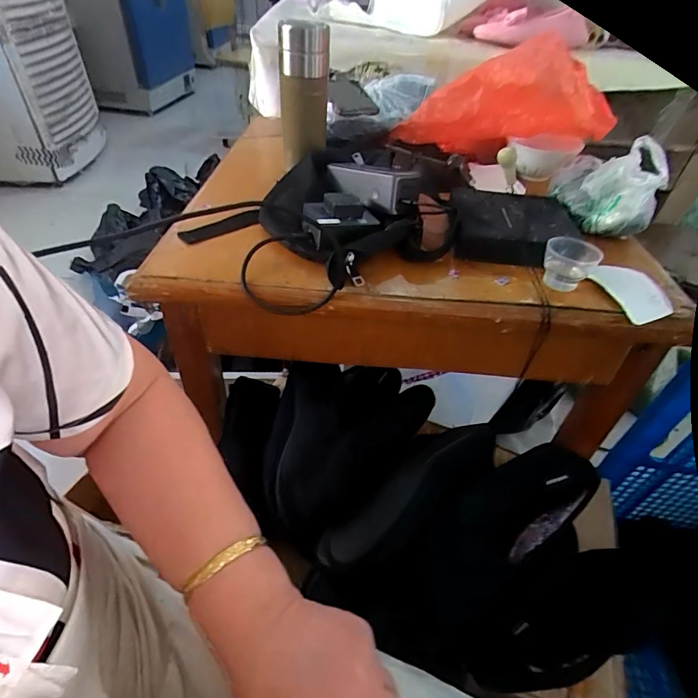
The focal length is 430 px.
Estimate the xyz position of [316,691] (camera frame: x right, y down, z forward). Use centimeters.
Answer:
(-1.8, 18.5, 23.4)

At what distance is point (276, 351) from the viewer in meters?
0.516

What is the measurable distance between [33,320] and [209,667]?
0.912 feet

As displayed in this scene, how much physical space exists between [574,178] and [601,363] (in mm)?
278

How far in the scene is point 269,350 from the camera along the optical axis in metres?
0.515

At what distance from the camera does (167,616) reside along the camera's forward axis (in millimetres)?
342

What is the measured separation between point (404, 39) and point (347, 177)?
0.452 metres

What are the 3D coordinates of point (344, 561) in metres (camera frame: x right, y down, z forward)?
(-0.004, 0.197, 0.401)

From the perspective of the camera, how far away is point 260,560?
11.31 inches

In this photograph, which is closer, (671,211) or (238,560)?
(238,560)

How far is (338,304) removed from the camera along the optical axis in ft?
1.498

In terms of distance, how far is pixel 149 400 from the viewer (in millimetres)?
305

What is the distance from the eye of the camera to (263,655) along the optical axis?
9.73 inches

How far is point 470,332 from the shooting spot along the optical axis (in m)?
0.474

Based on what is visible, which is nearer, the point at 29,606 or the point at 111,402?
the point at 29,606

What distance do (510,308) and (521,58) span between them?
432 mm

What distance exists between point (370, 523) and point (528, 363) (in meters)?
0.257

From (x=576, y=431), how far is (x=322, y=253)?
1.450ft

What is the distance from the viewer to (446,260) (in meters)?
0.513

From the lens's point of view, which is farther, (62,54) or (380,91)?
(62,54)

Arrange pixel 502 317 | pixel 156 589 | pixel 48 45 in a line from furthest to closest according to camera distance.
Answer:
pixel 48 45 → pixel 502 317 → pixel 156 589

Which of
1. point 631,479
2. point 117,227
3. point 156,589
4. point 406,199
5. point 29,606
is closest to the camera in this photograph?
point 29,606

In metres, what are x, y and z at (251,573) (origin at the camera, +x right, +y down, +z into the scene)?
(-0.062, 0.144, 0.278)
